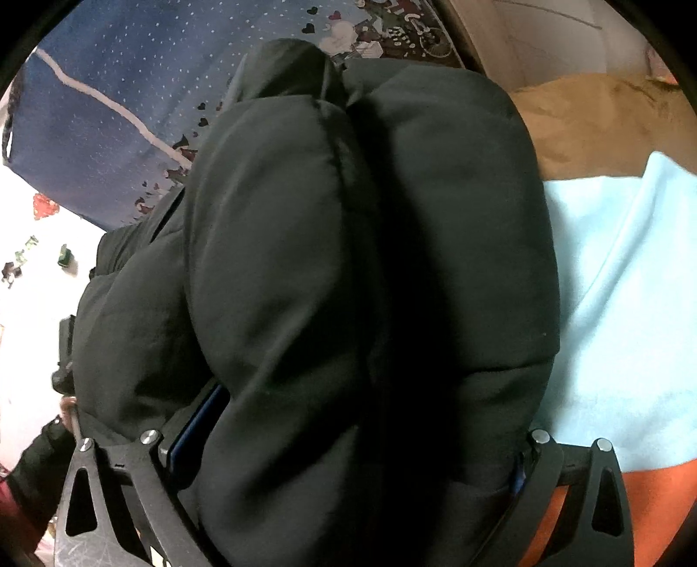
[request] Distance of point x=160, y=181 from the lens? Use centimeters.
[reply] Its depth is about 67.4 cm.
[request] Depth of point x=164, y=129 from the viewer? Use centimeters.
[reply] Close to 51.0 cm.
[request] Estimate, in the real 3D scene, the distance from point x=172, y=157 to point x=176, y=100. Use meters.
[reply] About 0.199 m, straight-line.
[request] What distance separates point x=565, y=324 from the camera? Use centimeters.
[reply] 8.3 cm, roughly.
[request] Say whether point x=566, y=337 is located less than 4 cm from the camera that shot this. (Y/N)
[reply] N.
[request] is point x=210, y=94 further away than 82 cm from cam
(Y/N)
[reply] N.
